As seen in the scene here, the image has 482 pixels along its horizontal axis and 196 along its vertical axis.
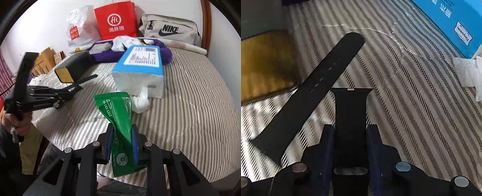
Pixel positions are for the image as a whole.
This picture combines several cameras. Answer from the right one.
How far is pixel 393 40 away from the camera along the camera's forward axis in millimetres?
181

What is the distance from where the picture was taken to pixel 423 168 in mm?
126

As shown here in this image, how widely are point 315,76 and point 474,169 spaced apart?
15.0cm

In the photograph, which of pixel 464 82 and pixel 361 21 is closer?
pixel 464 82

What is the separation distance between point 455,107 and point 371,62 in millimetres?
83

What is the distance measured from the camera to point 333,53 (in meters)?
0.164

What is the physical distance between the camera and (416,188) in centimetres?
6.8

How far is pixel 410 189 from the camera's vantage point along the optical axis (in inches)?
2.68

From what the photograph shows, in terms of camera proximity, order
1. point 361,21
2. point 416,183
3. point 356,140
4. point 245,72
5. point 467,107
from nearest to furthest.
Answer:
point 416,183, point 245,72, point 356,140, point 467,107, point 361,21

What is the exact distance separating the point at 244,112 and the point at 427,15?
0.216m

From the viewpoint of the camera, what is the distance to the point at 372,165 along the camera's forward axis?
90 millimetres

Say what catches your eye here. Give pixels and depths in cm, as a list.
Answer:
- short black watch strap (351, 118): 13.7 cm
- striped bed (400, 114): 14.4 cm

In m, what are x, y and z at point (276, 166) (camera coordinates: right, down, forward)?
(-0.056, 0.047, 0.115)

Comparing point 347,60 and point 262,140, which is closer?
point 262,140

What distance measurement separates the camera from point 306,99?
0.141 metres

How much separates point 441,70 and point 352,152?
0.361 ft

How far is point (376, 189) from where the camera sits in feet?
0.246

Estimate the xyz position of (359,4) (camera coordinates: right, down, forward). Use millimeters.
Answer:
(-1, -107, 205)
